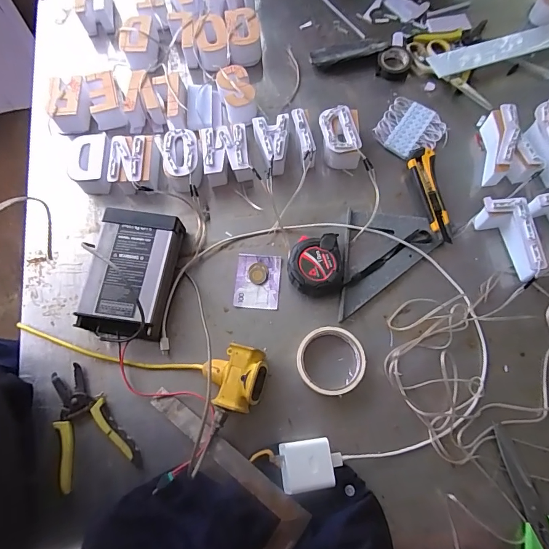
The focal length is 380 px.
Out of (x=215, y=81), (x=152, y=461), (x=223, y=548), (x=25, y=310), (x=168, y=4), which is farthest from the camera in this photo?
(x=168, y=4)

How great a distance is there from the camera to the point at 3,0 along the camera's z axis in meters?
1.399

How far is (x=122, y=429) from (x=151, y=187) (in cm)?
35.1

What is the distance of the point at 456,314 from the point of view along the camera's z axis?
54.0cm

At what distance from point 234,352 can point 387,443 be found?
0.240 m

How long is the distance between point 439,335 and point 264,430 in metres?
0.282

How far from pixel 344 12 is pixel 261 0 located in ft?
0.565

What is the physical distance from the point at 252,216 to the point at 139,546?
45.9 cm

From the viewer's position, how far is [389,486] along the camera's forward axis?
1.618 feet

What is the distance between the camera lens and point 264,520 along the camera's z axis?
45.2 cm

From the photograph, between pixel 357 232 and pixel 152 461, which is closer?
pixel 152 461

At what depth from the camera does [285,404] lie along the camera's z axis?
1.796ft

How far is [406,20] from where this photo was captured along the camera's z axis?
73.0cm

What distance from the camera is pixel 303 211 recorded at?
2.061 ft

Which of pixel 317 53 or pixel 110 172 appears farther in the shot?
pixel 317 53

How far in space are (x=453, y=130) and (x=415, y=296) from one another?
0.302 meters

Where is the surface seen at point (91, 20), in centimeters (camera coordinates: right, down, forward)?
(-35.3, -49.0, 73.7)

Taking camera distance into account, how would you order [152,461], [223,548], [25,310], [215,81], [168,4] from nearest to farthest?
[223,548] → [152,461] → [25,310] → [215,81] → [168,4]

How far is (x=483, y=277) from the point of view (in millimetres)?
579

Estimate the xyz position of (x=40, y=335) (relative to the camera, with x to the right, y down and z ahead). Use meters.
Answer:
(-0.339, 0.088, 0.552)

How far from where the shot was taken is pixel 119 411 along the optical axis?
0.520 m

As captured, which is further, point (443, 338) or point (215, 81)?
point (215, 81)

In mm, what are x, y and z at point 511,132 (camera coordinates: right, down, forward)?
(372, -222, 598)
